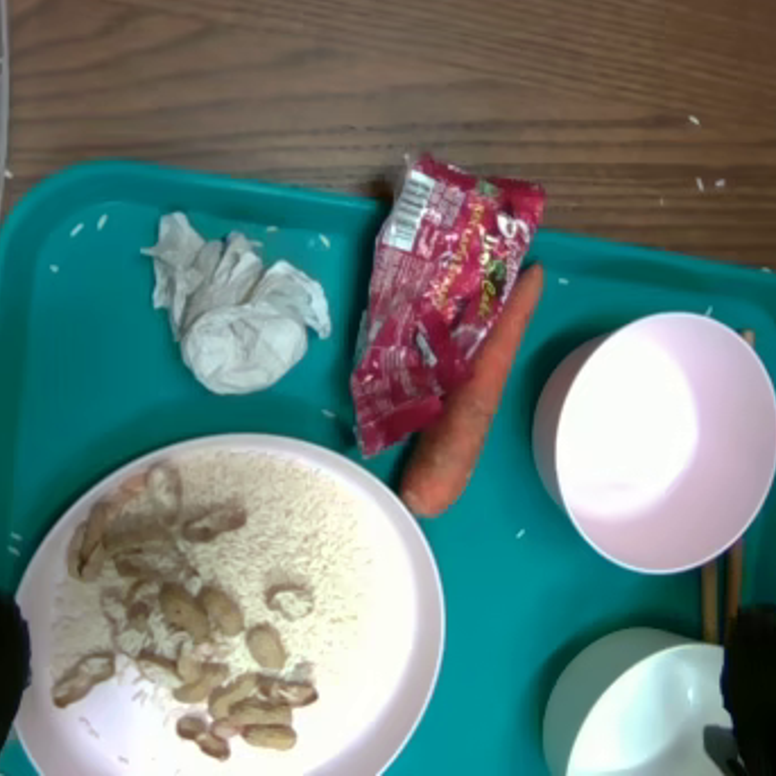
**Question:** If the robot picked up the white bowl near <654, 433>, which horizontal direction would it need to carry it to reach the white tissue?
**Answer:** left

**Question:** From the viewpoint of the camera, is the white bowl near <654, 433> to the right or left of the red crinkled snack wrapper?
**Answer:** right

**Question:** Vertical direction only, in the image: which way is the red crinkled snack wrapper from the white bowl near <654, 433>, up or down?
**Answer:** up

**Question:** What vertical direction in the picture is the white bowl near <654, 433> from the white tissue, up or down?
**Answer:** down

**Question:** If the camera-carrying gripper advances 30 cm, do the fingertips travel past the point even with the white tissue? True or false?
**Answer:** true

